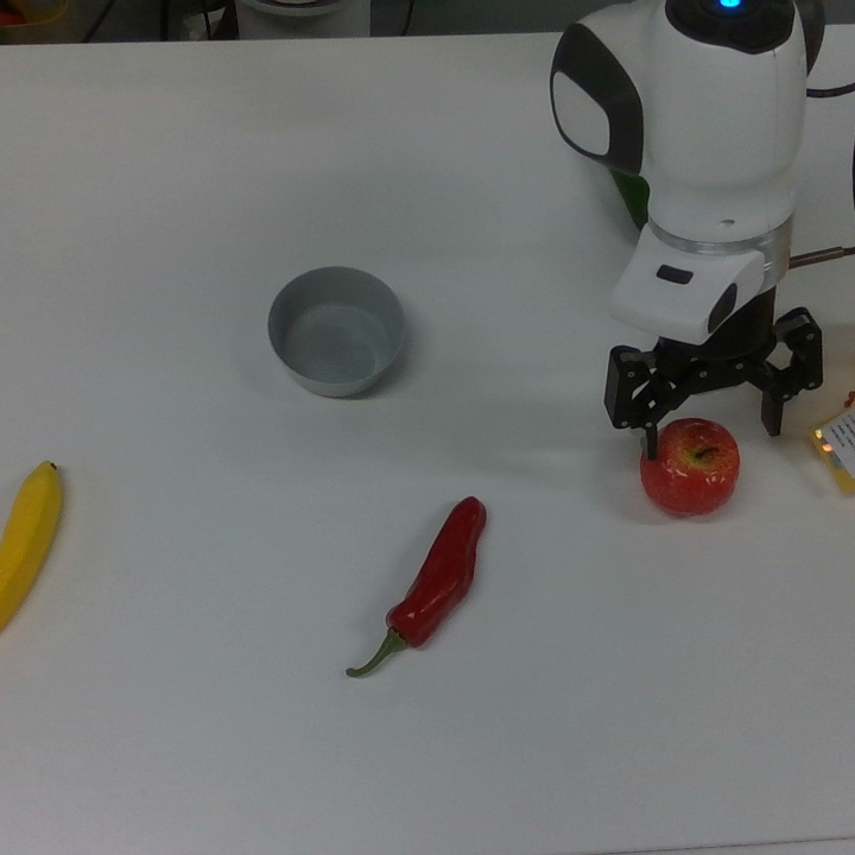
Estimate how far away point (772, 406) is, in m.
0.789
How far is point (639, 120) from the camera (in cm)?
63.1
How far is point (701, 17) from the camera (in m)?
0.570
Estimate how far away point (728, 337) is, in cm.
69.7
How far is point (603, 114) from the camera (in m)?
0.643
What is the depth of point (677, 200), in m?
0.637
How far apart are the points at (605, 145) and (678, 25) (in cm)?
9.7
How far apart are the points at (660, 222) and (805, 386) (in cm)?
20.0
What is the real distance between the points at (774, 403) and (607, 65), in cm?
29.1
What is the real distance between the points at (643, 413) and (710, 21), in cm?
29.9
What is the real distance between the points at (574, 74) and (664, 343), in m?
0.197
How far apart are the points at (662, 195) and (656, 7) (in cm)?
11.0
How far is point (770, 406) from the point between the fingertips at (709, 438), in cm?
5.1
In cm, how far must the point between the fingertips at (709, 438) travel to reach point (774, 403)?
5.8
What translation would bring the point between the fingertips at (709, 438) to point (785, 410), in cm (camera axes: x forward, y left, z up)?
-2.3, -5.0, 2.2
